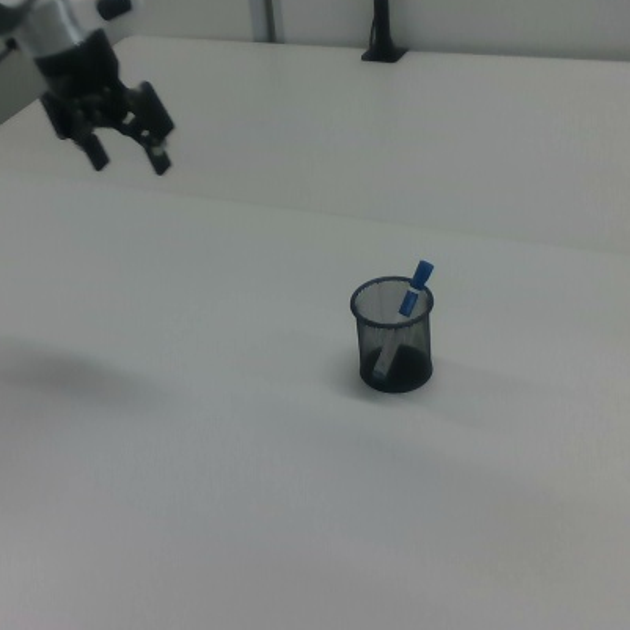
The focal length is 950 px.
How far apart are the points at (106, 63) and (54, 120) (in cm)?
12.0
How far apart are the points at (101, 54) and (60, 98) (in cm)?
6.1
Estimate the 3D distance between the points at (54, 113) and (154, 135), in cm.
13.2
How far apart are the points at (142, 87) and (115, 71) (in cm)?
3.3
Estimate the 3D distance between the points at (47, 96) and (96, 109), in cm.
7.6
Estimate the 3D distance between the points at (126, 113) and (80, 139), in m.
0.07
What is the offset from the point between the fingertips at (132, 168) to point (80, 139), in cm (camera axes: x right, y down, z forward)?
-5.4, -3.1, -1.1
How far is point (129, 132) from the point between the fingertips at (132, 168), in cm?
7.5
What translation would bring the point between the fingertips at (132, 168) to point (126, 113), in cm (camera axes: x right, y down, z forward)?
0.0, -5.1, -5.7
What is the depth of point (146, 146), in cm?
96.7
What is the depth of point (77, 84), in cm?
92.2
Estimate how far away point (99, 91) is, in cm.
94.5
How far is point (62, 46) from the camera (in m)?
0.89
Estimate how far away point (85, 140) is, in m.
1.03
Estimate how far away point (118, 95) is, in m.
0.94
